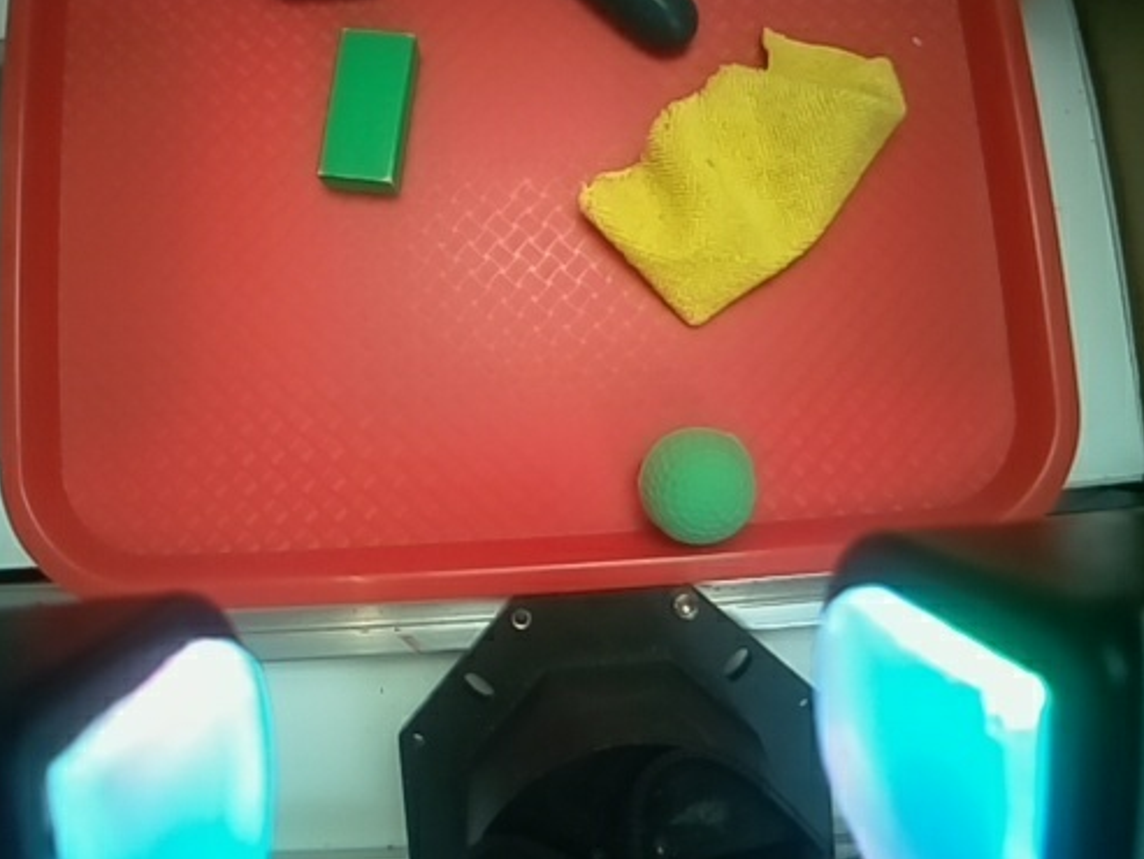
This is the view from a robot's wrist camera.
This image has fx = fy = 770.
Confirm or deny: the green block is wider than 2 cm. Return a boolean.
True
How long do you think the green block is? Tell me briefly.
Roughly 6.3 cm.
